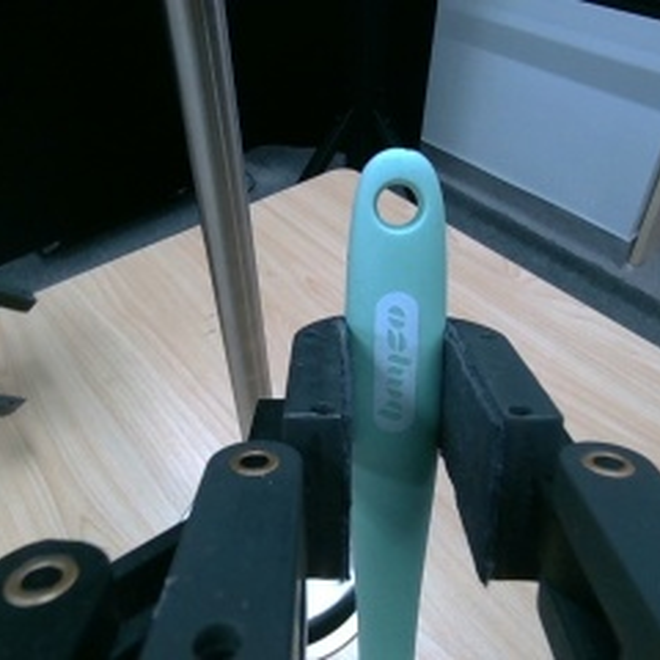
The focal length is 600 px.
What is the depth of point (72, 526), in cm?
41.9
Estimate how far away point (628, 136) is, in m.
1.414
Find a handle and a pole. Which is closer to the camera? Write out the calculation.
Handle: at (394, 386), depth ≈ 10.4 cm
Pole: at (215, 207), depth ≈ 20.6 cm
Compare the depths: 10.4 < 20.6
Answer: handle
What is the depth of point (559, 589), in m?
0.072
